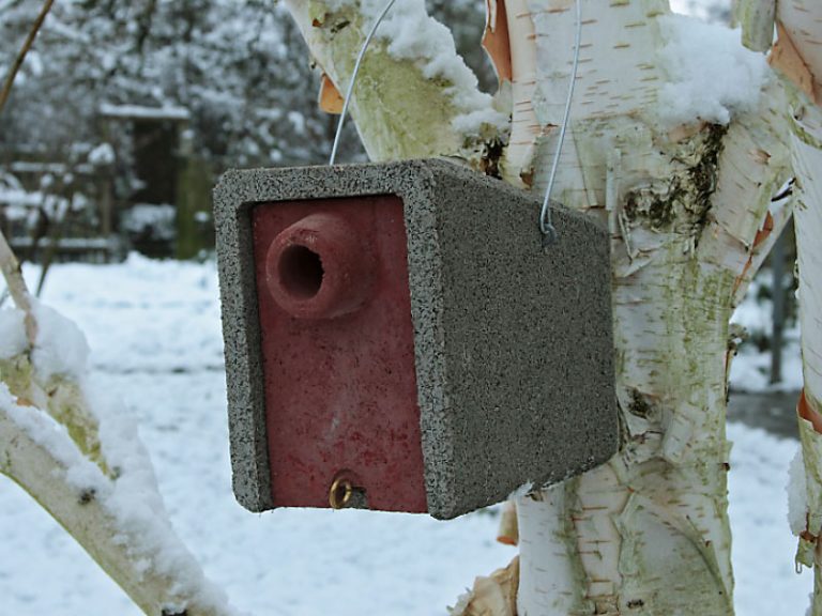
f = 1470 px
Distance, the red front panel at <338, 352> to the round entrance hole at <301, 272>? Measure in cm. approx. 5.9 cm
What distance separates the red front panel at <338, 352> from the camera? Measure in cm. approx. 97.0 cm
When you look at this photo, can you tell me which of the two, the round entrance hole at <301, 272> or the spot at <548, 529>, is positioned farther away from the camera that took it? the spot at <548, 529>
